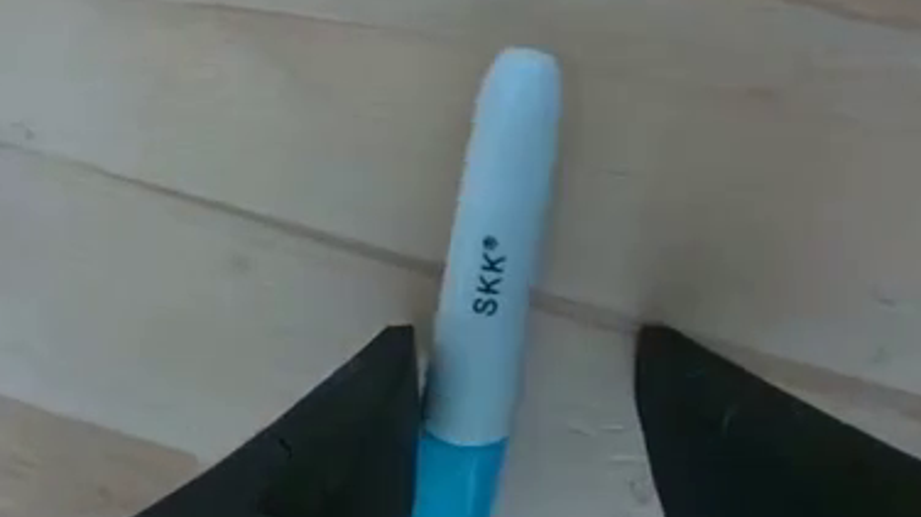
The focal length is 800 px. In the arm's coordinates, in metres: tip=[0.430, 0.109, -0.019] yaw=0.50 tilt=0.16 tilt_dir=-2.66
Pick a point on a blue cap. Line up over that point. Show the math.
Blue cap: at (456, 481)
Spot straight below the gripper: (529, 348)
Error right in the image ≈ -0.007 m
Error up in the image ≈ -0.006 m
Image right, in the arm's axes = (cos(yaw), sin(yaw)) = (cos(0.50), sin(0.50)) = (0.878, 0.479)
Image up, in the arm's axes = (-sin(yaw), cos(yaw)) = (-0.479, 0.878)
Move = error right × image right + error up × image up = -0.007 × (0.878, 0.479) + (-0.006) × (-0.479, 0.878) = (-0.003, -0.009) m
New position = tip + move = (0.430, 0.109) + (-0.003, -0.009) = (0.427, 0.100) m
Distance to move = √((-0.003)² + (-0.009)²) = 0.009 m
Already lined up (within 0.02 m)? 0.009 < 0.02, so yes
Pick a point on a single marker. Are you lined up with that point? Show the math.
Single marker: at (481, 270)
Spot straight below the gripper: (529, 348)
Error right in the image ≈ -0.006 m
Error up in the image ≈ 0.019 m
Image right, in the arm's axes = (cos(yaw), sin(yaw)) = (cos(0.50), sin(0.50)) = (0.878, 0.479)
Image up, in the arm's axes = (-sin(yaw), cos(yaw)) = (-0.479, 0.878)
Move = error right × image right + error up × image up = -0.006 × (0.878, 0.479) + 0.019 × (-0.479, 0.878) = (-0.014, 0.014) m
New position = tip + move = (0.430, 0.109) + (-0.014, 0.014) = (0.416, 0.123) m
Distance to move = √((-0.014)² + 0.014²) = 0.01980 m
Lined up (within 0.02 m)? 0.01980 < 0.02, so yes
